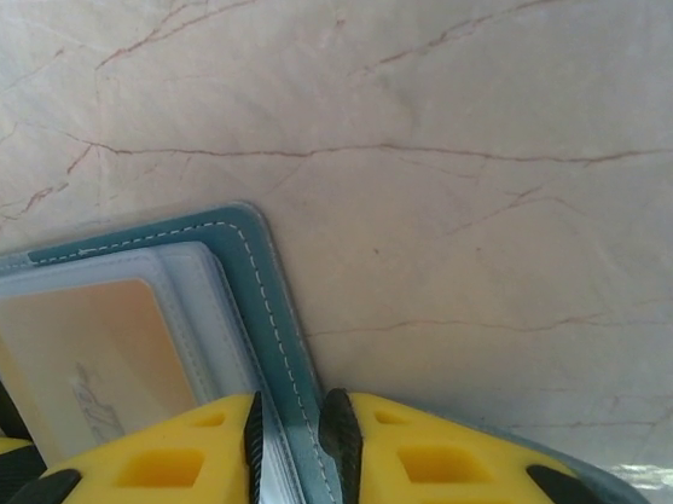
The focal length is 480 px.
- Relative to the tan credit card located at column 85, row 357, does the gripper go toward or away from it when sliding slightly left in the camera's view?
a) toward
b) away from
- a
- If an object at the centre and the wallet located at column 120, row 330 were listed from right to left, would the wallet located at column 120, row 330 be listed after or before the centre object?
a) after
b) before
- a
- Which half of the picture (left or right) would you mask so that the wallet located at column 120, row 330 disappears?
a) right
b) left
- b
